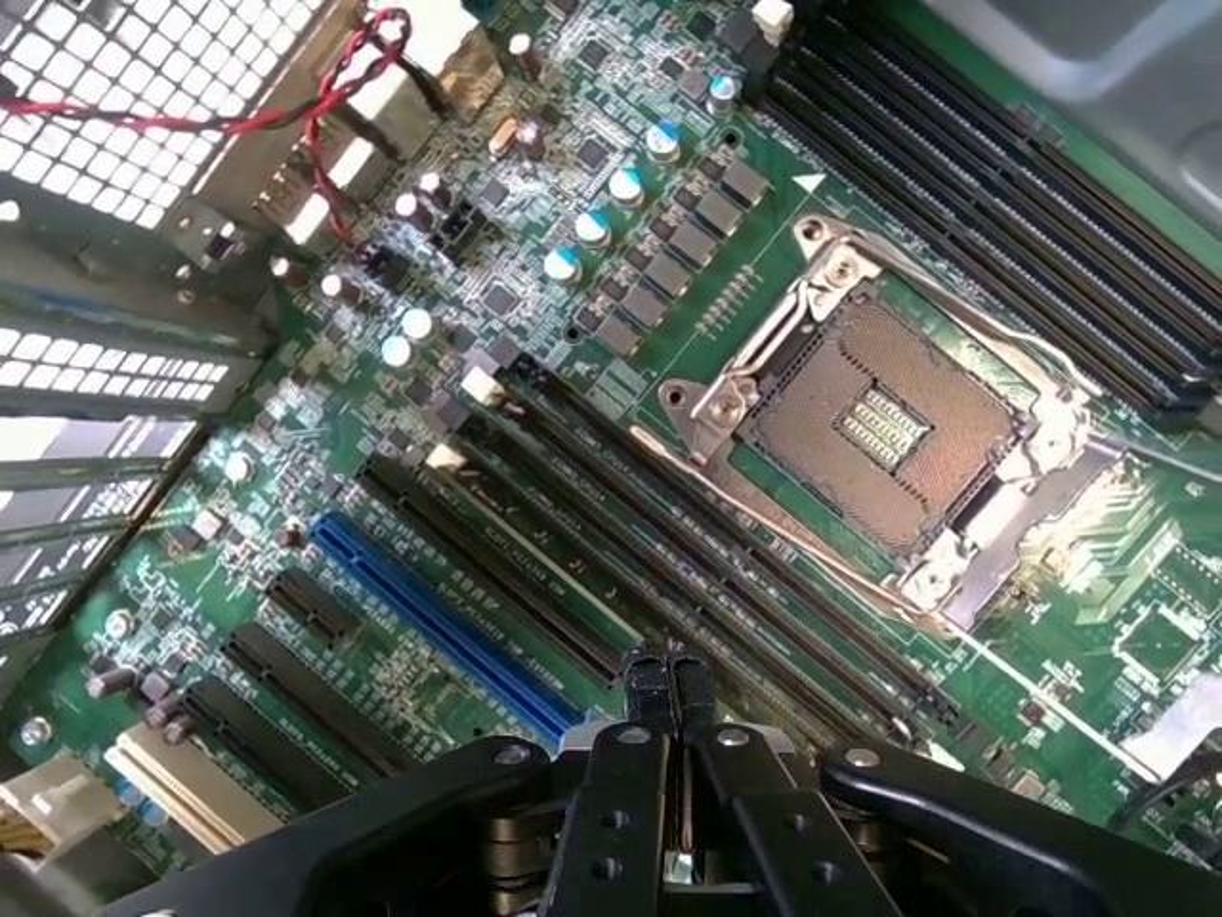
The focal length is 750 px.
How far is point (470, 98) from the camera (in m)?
0.195
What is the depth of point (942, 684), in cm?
19.8
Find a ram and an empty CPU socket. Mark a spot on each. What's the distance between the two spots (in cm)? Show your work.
Ram: at (539, 551), depth ≈ 20.4 cm
Empty CPU socket: at (888, 423), depth ≈ 19.6 cm
Difference in the image plane ≈ 9.8 cm
Depth difference = 20.4 - 19.6 = 0.8 cm
Total distance = √(difference in the image plane² + depth difference²) = √(9.8² + 0.8²) = 9.8 cm
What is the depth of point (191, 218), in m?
0.178
